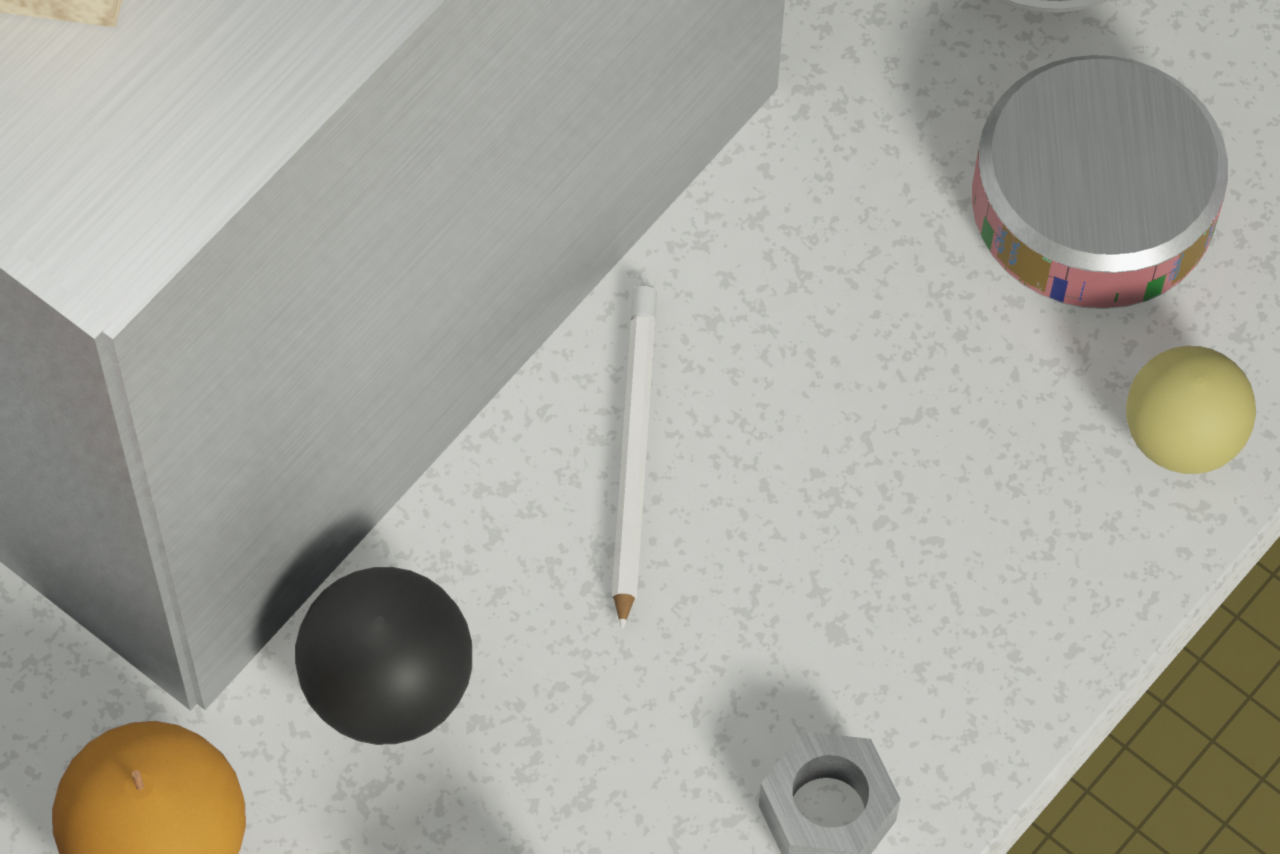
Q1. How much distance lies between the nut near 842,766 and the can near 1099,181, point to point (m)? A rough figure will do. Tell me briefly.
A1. Best guess: 0.2 m.

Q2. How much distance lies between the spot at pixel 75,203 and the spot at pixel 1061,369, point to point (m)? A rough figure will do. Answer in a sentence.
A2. My estimate is 0.4 m.

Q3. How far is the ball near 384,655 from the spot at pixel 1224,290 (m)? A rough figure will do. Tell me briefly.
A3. Somewhere around 0.3 m.

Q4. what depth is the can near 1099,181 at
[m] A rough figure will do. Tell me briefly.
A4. Looks like 1.3 m.

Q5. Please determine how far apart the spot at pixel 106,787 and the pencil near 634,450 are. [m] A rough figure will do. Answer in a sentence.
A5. It comes to 0.2 m.

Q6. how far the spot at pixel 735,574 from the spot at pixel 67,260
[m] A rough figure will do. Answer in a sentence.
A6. That's roughly 0.3 m.

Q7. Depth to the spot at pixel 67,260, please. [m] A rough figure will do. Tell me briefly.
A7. Close to 1.0 m.

